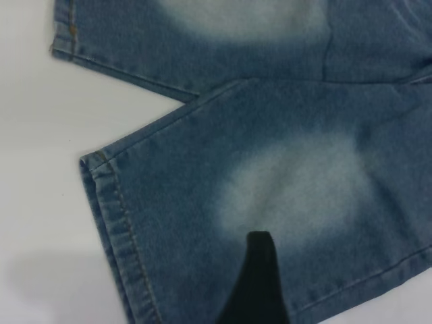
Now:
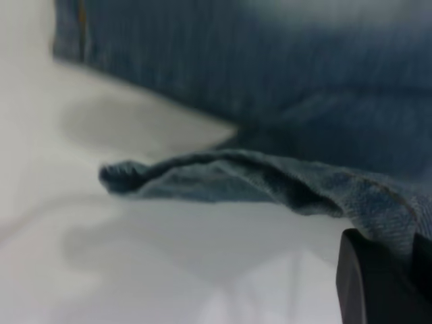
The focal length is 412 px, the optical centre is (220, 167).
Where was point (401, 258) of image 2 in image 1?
on the gripper
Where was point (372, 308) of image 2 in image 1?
on the gripper
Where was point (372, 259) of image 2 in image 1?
on the gripper
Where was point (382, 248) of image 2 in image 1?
on the gripper
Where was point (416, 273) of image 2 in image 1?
on the gripper
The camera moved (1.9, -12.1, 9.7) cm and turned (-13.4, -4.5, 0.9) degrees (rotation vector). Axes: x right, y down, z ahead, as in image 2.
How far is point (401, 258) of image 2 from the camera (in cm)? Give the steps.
In image 1: it moves with the camera, so can't triangulate
Depth by eye ≈ 10.7 cm
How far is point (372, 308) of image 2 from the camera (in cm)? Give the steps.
In image 1: it moves with the camera, so can't triangulate
Depth by eye ≈ 8.6 cm
